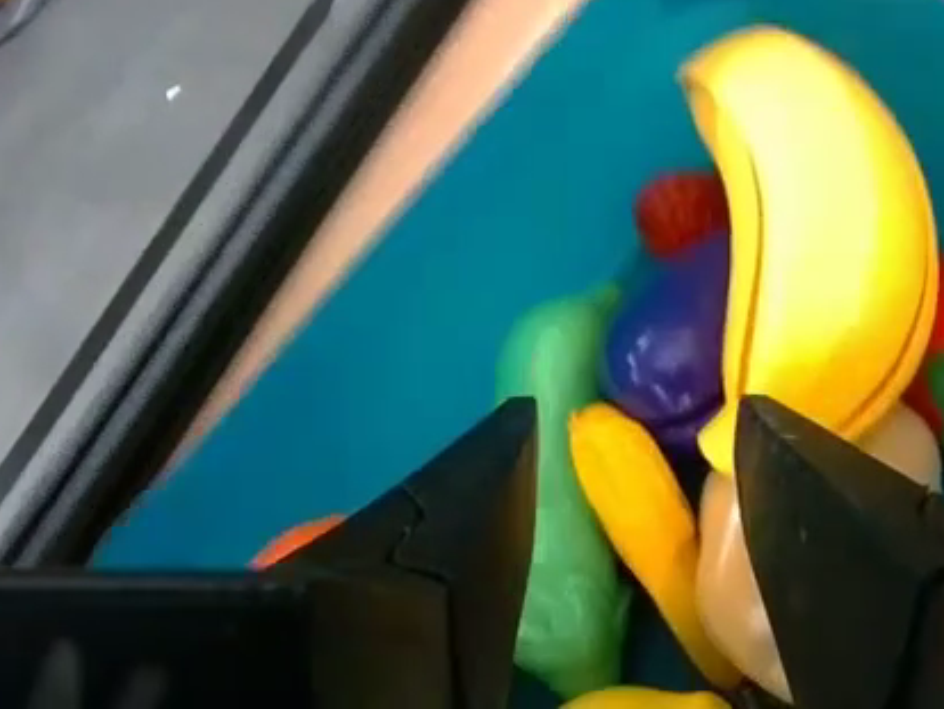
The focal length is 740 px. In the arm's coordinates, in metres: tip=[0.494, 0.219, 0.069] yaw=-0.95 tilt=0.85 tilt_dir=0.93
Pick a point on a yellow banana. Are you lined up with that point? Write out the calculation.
Yellow banana: pixel (819, 231)
Spot straight below the gripper: (691, 481)
Error right in the picture ≈ 0.030 m
Error up in the picture ≈ 0.033 m
Picture right, in the arm's axes = (cos(yaw), sin(yaw)) = (cos(-0.95), sin(-0.95)) = (0.582, -0.813)
Picture up, in the arm's axes = (-sin(yaw), cos(yaw)) = (0.813, 0.582)
Move = error right · picture right + error up · picture up = 0.030 · (0.582, -0.813) + 0.033 · (0.813, 0.582) = (0.044, -0.005) m
New position = tip + move = (0.494, 0.219) + (0.044, -0.005) = (0.538, 0.214) m
Length of the move = √(0.044² + (-0.005)²) = 0.044 m
Lined up (within 0.02 m)? 0.044 ≥ 0.02, so no
